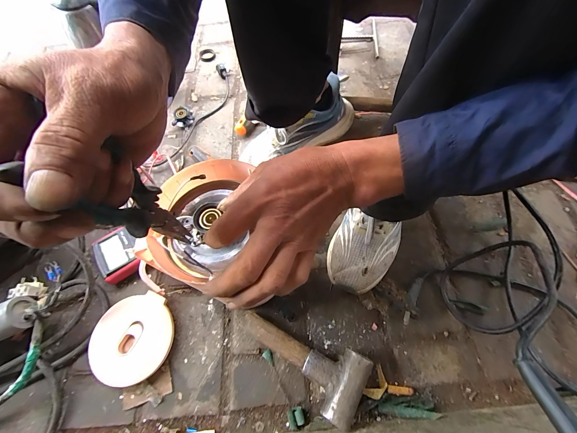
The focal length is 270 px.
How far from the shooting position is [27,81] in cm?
12.9

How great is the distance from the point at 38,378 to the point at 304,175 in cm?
52.7

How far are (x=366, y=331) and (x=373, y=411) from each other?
103 millimetres

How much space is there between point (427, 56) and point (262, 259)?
0.214m

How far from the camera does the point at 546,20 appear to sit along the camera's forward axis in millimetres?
155

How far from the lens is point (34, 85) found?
13.0cm

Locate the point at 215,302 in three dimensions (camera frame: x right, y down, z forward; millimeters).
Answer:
(-124, 146, 453)

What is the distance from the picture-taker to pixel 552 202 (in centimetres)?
51.1

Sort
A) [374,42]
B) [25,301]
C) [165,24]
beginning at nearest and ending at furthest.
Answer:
[165,24] → [25,301] → [374,42]

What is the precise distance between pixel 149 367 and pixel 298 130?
1.486 feet

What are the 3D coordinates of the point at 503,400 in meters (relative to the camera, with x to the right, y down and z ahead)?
(0.299, 0.255, 0.371)

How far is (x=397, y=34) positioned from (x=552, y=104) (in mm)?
788

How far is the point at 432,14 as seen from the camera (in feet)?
0.654

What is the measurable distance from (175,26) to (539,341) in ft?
2.054

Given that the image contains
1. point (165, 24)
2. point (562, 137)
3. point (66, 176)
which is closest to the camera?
point (66, 176)

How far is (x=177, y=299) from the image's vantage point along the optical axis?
0.461m

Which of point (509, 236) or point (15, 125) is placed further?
point (509, 236)

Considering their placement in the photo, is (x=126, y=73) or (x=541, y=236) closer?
(x=126, y=73)

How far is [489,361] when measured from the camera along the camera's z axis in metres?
0.392

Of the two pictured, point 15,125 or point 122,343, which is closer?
point 15,125

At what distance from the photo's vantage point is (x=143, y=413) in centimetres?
38.7

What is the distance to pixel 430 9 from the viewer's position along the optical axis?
199mm

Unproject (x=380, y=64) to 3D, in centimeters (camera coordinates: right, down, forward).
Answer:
(25.0, -41.6, 72.9)
